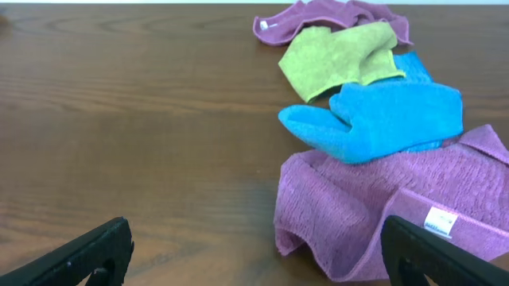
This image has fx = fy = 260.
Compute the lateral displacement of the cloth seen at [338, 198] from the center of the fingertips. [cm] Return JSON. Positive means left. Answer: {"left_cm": -8.4}
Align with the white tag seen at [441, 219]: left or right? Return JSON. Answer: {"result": "right"}
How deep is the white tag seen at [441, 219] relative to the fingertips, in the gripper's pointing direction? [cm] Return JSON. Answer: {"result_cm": 11.8}
